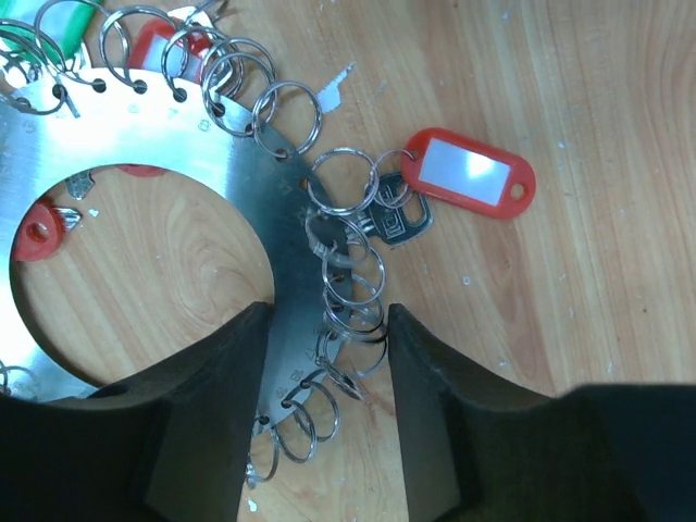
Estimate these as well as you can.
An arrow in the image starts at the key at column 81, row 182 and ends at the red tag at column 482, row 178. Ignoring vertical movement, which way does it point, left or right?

right

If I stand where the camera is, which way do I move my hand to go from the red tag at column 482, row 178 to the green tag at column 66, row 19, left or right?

left

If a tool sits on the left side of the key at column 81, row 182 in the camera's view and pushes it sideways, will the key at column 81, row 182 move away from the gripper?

no

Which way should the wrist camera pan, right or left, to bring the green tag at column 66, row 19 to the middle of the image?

left

